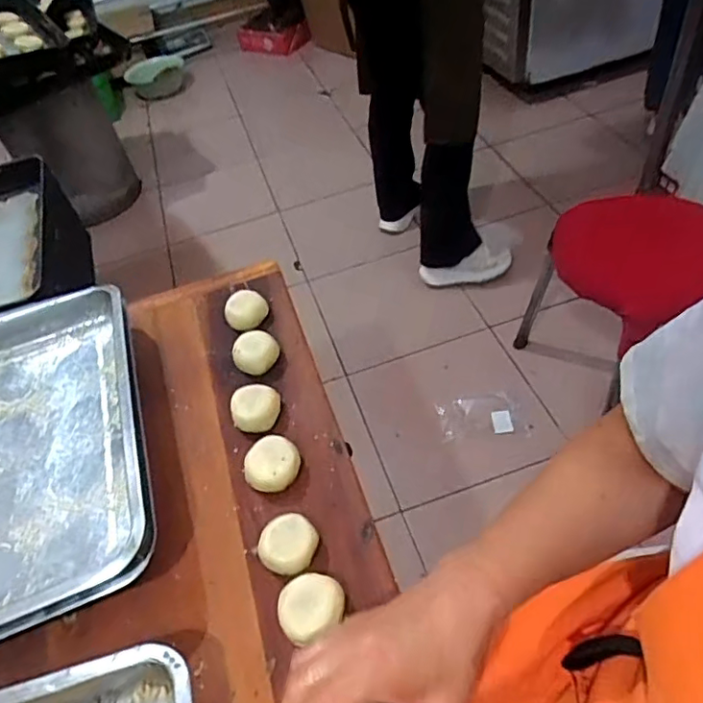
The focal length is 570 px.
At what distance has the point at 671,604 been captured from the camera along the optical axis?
0.28 metres

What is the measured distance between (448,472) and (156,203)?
65.49 inches

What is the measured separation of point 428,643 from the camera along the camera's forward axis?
35.0cm

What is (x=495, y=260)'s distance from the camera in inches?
61.68

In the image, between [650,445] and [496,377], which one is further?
[496,377]

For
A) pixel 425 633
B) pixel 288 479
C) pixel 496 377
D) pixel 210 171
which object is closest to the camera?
pixel 425 633

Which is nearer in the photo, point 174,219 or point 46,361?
point 46,361

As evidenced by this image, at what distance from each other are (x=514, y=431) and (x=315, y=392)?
77.7cm

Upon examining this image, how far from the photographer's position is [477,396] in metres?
1.39

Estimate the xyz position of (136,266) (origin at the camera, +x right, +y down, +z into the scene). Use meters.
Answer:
(-0.735, -0.291, 1.950)

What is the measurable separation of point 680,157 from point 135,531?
141.9 centimetres

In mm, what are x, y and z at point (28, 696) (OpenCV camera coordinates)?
(-241, 257, 422)

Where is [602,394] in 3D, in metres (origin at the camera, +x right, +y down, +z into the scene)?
(0.572, 0.097, 1.309)

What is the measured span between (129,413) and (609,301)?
0.77 metres

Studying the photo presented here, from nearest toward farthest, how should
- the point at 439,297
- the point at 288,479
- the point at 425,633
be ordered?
1. the point at 425,633
2. the point at 288,479
3. the point at 439,297

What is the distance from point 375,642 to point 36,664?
32.4 cm

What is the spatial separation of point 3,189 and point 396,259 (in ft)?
3.40

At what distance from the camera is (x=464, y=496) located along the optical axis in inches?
47.99

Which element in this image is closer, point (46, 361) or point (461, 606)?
point (461, 606)

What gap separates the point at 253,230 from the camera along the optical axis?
1.86 m

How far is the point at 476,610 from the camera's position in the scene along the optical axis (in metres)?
0.36

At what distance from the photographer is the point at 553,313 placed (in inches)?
56.84

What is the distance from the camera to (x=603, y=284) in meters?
0.95
